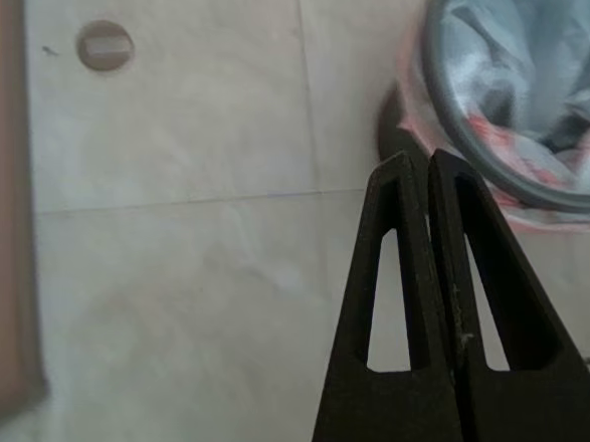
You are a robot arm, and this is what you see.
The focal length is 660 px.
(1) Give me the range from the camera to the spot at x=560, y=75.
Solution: Depth: 23.4 inches.
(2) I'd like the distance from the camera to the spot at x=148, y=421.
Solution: It's about 27.1 inches away.
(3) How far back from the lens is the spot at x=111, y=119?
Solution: The spot at x=111, y=119 sits about 28.8 inches away.
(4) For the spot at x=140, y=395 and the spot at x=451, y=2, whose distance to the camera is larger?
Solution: The farther one is the spot at x=140, y=395.
